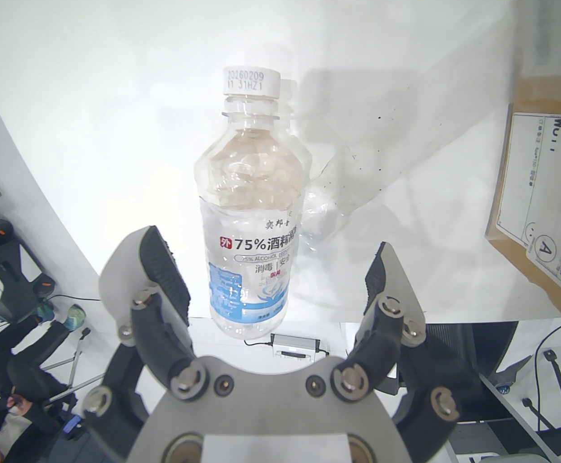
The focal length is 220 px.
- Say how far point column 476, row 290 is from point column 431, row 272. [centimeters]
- Somewhere around 4.9cm.
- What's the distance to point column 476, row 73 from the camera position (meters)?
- Roughly 0.114m.
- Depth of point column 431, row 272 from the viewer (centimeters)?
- The depth is 18.6cm.
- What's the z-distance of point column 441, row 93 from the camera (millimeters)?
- Looks like 122mm.
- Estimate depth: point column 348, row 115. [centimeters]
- The depth is 13.5cm.
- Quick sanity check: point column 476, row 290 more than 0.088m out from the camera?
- Yep
